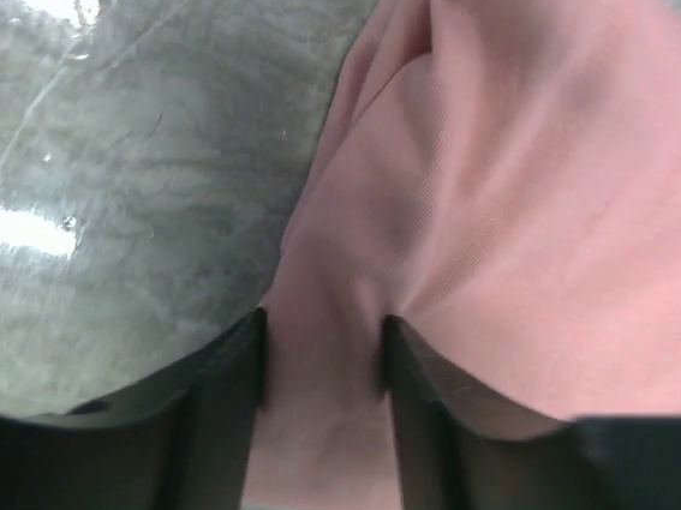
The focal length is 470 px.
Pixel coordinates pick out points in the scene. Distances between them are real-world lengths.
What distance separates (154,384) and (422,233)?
3.43 inches

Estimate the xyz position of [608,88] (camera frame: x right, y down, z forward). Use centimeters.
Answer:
(8.7, -5.4, 15.2)

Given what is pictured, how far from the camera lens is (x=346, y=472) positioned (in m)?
0.165

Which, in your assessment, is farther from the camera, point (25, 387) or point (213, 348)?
point (25, 387)

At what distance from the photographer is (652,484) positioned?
0.030 m

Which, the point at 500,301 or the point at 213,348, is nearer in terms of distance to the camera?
the point at 213,348

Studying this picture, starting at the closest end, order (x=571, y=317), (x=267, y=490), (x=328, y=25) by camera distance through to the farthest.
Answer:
(x=328, y=25) < (x=267, y=490) < (x=571, y=317)

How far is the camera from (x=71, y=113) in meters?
0.121

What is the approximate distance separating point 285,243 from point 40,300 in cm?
7.3

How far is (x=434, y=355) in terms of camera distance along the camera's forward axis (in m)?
0.107

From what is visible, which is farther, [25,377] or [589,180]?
[589,180]

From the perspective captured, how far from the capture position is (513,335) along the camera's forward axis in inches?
7.08

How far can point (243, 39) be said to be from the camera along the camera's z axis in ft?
0.420

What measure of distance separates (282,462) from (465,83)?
0.133m

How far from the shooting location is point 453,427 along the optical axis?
0.064 m

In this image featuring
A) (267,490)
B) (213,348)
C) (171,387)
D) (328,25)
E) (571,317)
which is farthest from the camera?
(571,317)

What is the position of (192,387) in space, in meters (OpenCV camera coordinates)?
(-0.027, 0.024, 0.086)

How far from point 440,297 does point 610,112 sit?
8.3 cm

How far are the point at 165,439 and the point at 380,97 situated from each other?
108mm

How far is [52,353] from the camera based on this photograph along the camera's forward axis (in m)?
0.142

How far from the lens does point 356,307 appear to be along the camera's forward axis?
0.146 metres

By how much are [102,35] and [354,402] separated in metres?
0.126

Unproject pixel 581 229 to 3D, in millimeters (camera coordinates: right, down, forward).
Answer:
(88, -9, 171)
